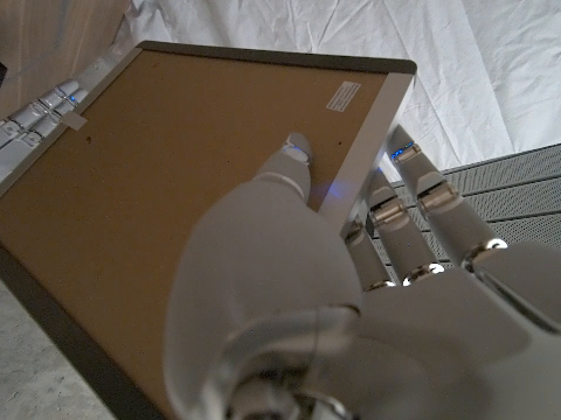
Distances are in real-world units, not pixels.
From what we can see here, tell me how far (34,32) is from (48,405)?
2.443 ft

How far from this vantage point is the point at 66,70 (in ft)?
2.39

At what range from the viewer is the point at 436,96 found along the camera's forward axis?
61.0cm

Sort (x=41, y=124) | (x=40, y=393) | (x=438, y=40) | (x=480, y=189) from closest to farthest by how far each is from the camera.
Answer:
(x=41, y=124), (x=438, y=40), (x=40, y=393), (x=480, y=189)

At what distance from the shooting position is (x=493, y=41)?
48.7 cm

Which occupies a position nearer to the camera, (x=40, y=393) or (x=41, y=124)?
(x=41, y=124)

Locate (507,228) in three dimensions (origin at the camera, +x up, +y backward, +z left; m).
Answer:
(-0.082, -1.167, -1.139)

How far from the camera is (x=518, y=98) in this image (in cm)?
53.4

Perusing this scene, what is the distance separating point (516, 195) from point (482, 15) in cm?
115.9

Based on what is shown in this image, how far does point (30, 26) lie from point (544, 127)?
1.03 meters

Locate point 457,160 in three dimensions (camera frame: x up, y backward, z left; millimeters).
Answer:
(134, -708, -520)

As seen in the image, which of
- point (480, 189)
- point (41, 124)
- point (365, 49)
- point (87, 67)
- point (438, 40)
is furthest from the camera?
point (480, 189)

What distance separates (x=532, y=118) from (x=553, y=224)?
848mm

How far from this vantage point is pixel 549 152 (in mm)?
1218

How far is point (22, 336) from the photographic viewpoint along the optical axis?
2.208 ft

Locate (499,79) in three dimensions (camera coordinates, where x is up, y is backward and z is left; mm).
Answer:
(263, -526, -481)

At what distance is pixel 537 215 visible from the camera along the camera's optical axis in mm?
1099

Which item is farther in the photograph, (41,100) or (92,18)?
(92,18)

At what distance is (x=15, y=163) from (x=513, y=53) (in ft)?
2.80

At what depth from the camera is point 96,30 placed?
2.328 feet

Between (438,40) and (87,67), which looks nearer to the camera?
(438,40)

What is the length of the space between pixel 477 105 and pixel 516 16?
0.563 feet

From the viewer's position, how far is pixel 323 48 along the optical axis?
0.64 m
